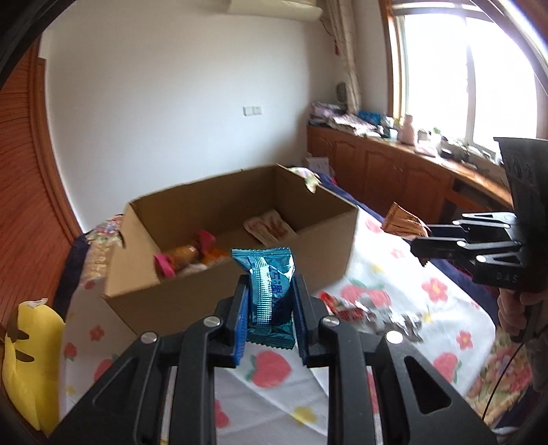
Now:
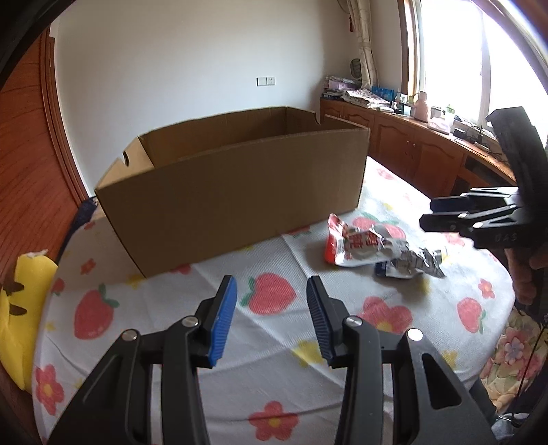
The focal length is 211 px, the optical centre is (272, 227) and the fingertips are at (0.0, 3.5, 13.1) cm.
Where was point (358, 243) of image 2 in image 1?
[345, 318]
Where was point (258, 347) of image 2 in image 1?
[262, 413]
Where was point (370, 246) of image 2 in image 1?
[356, 321]
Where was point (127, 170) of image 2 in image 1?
[126, 256]
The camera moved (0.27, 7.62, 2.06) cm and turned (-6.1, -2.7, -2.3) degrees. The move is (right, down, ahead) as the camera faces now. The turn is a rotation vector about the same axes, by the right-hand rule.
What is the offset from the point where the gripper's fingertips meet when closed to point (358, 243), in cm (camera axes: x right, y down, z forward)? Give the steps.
Same point in image 1: (345, 318)
Lens distortion: too large to triangulate
Depth by eye ≈ 22.8 cm
Right of the camera ≈ 9.9 cm
Down from the camera ≈ 1.8 cm
From the fingertips = (right, down, depth) − fingertips = (9.9, 1.8, 22.8) − (0.0, 3.5, 13.1) = (9.9, -1.7, 9.7) cm
Between the fingers? no
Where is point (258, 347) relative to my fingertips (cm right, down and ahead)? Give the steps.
Same point in image 1: (262, 413)
Lens distortion: too large to triangulate
Depth by eye ≈ 15.4 cm
Right of the camera ≈ -1.1 cm
Down from the camera ≈ 9.9 cm
From the fingertips = (right, down, depth) − fingertips = (-1.1, 9.9, 15.4) − (0.0, 3.5, 13.1) = (-1.1, 6.4, 2.3) cm
Between the fingers? no
